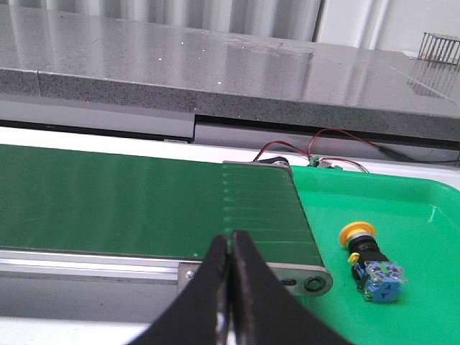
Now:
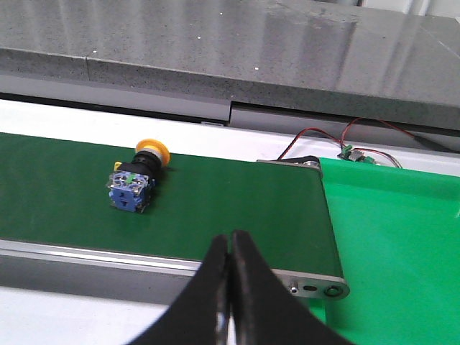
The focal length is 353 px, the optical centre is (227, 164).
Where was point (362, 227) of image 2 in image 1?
[338, 231]
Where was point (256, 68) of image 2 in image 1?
[219, 83]
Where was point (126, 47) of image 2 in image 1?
[82, 64]
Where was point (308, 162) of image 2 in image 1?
[278, 162]
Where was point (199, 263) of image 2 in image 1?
[159, 261]
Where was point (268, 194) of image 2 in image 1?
[237, 192]
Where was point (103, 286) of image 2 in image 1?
[42, 303]
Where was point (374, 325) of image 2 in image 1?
[362, 329]
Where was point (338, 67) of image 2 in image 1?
[299, 83]
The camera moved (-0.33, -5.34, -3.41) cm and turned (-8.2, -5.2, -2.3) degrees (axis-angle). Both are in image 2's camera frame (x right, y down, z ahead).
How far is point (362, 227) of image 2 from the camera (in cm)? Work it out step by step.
Same point in image 1: (338, 231)
Lens distortion: small
Corrected for the turn = (338, 231) rotated by (8.2, 5.2, 2.3) degrees = (370, 186)
Disparity in y = 186 − 227 = -41 px
Pixels from centre = 186 − 164 = 22 px
Depth = (focal length × move down − pixels from centre × move ahead) / disparity = (353 × (-5.34) − 22 × (-3.41)) / (-41) = (-1885.02 − (-75.02)) / (-41) = -1810 / (-41) = 44.1 cm
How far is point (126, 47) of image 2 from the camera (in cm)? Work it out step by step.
Same point in image 1: (82, 64)
Lens distortion: small
Corrected for the turn = (82, 64) rotated by (8.2, 5.2, 2.3) degrees = (117, 6)
Disparity in y = 6 − 47 = -41 px
Pixels from centre = 6 − 164 = -158 px
Depth = (focal length × move down − pixels from centre × move ahead) / disparity = (353 × (-5.34) − (-158) × (-3.41)) / (-41) = (-1885.02 − 538.78) / (-41) = -2423.8 / (-41) = 59.1 cm
